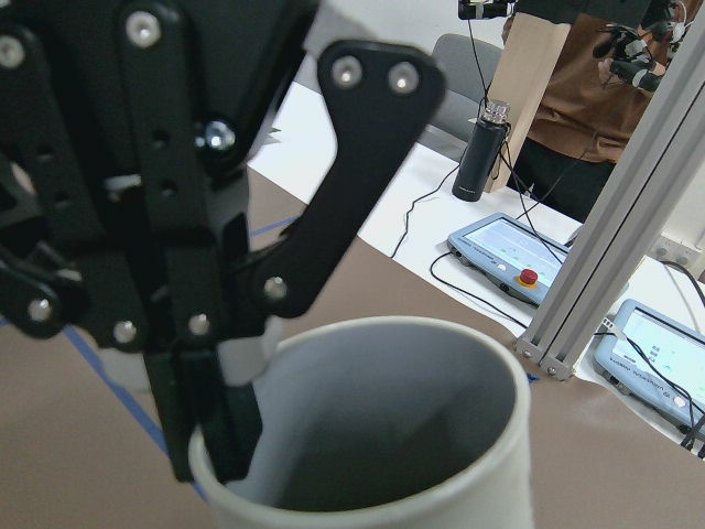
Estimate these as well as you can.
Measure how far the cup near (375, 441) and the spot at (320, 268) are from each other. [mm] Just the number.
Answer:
89
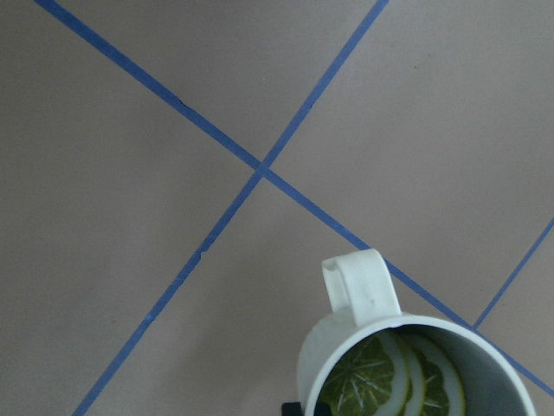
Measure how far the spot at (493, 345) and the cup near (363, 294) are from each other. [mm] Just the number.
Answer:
524
